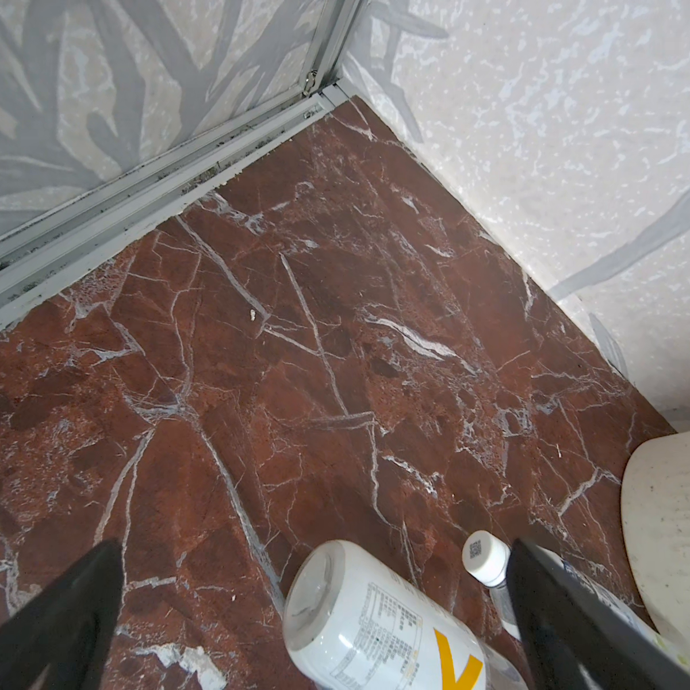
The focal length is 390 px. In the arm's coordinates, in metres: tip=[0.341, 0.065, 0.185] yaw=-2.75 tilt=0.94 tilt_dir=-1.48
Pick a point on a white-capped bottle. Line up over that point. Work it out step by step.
White-capped bottle: at (370, 636)
Where the gripper would land: (201, 544)
Offset right in the picture: about 0.082 m
Offset up in the picture: about -0.040 m
Picture right, in the arm's axes = (cos(yaw), sin(yaw)) = (cos(-2.75), sin(-2.75)) = (-0.924, -0.382)
Picture up, in the arm's axes = (-sin(yaw), cos(yaw)) = (0.382, -0.924)
Move = offset right * picture right + offset up * picture up = 0.082 * (-0.924, -0.382) + (-0.040) * (0.382, -0.924) = (-0.091, 0.006) m
Target = tip + move = (0.341, 0.065) + (-0.091, 0.006) = (0.250, 0.071) m
Distance to move = sqrt((-0.091)^2 + 0.006^2) = 0.091 m
Lined up to begin with (within 0.02 m)? 0.091 >= 0.02, so no
